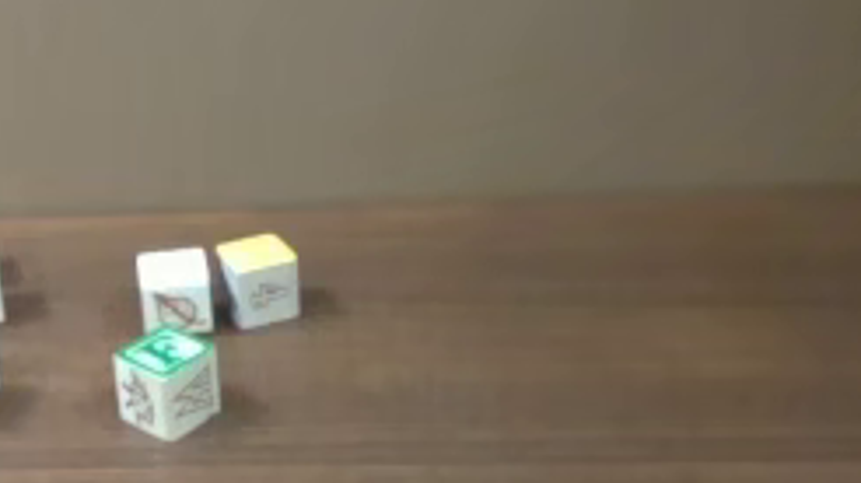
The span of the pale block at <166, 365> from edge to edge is 41 mm.
